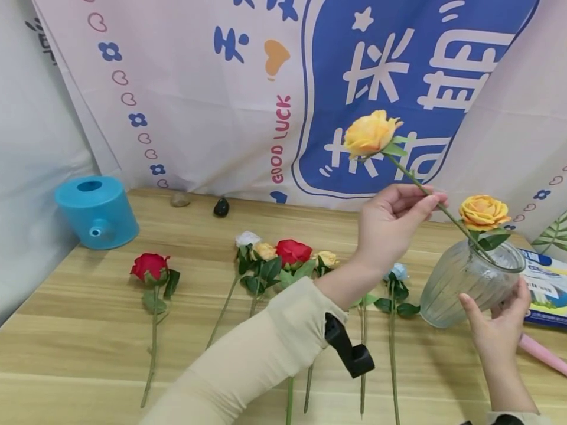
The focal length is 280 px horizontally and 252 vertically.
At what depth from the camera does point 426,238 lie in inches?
26.39

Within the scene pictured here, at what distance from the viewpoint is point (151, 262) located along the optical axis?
1.576 feet

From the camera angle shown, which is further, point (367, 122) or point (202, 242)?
point (202, 242)

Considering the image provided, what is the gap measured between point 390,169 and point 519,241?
0.447m

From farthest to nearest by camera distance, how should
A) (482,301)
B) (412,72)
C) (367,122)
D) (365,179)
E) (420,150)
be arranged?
(365,179), (420,150), (412,72), (482,301), (367,122)

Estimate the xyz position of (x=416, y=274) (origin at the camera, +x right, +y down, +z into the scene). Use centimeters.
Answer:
(27.5, 14.2, 56.4)

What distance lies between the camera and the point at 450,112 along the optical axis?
491mm

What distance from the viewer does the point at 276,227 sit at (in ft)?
2.066

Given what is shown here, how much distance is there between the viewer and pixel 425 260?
590 mm

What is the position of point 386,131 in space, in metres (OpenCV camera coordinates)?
(0.092, -0.081, 0.246)

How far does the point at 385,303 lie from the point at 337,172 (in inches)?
13.07

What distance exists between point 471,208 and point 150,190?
0.689 m

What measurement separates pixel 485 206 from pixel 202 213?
0.544 meters

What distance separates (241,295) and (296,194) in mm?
308

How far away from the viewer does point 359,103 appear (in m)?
0.536

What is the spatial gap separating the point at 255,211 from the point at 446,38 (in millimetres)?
517

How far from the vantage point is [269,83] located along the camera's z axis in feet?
1.564

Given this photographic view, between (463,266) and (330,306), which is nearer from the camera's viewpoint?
(330,306)

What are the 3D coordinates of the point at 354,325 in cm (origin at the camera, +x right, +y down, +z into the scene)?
(12.0, 21.2, 46.7)

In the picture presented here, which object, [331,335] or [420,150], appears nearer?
[331,335]

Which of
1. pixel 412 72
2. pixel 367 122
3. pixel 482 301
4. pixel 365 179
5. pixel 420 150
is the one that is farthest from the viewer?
pixel 365 179

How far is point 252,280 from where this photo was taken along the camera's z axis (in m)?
0.510

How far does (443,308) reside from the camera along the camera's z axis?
1.397ft
